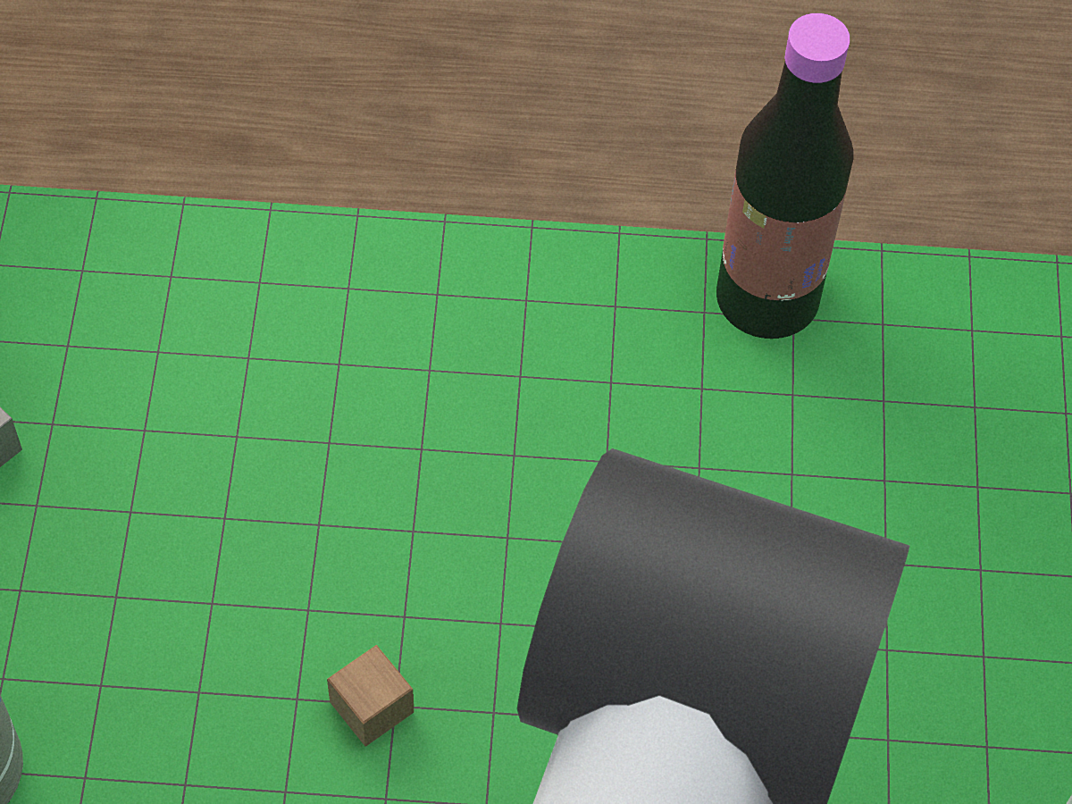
If I'm looking through this camera, how far away is the bottle at (789, 189)? Use feet.
Answer:
Looks like 4.0 feet.
Depth reading at the cube at (371, 695)? Use feet.
Answer:
The depth is 3.9 feet.
Give me the range from the camera to the spot at (764, 84). Use feet.
Answer:
It's roughly 8.6 feet from the lens.
Range to the spot at (373, 736)? Use feet.
Answer:
4.0 feet, roughly.
Would you say the spot at (724, 141) or the spot at (783, 135) is farther from the camera?
Answer:
Looks like the spot at (724, 141).
